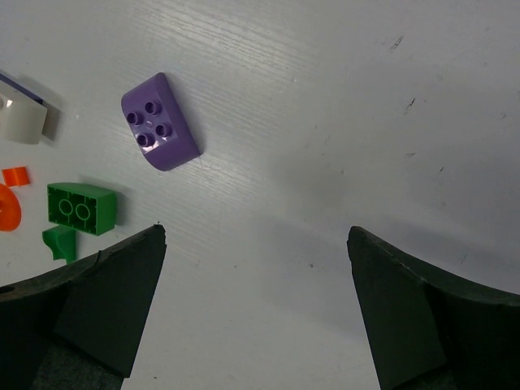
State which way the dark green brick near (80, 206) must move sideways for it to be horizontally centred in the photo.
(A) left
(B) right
B
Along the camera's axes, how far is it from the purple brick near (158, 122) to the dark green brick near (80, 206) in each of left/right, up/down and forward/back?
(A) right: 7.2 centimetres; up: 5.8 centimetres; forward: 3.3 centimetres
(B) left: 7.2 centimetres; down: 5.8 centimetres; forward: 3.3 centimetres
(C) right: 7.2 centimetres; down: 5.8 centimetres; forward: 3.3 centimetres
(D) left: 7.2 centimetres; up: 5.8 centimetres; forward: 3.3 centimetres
B
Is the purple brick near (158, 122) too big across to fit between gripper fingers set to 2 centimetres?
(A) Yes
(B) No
A
